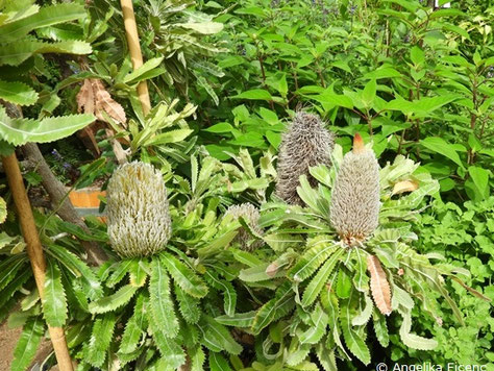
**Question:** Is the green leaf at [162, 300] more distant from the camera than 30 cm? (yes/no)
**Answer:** yes

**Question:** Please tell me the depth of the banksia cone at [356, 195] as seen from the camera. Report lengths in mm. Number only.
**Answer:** 744

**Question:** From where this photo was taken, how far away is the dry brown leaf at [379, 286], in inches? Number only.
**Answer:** 28.6

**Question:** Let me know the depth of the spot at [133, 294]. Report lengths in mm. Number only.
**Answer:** 766

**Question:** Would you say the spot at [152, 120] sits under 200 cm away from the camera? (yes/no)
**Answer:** yes

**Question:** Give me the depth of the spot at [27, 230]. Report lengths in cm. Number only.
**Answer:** 66.0

